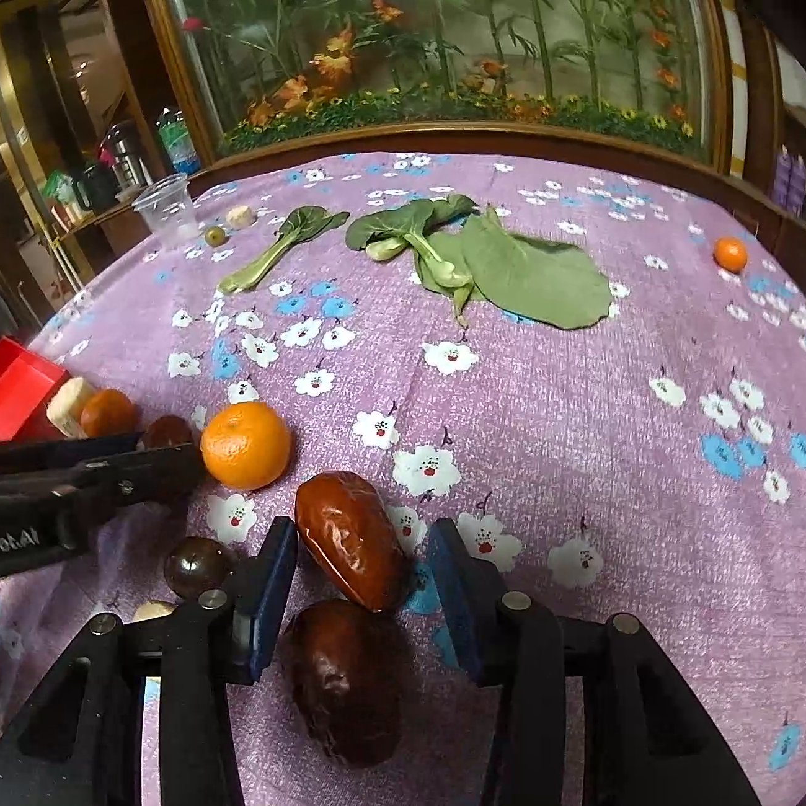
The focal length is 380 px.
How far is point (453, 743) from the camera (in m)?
0.082
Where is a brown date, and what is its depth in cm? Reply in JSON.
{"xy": [351, 537], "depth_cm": 10.6}
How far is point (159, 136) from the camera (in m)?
1.028
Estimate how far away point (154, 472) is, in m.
0.125
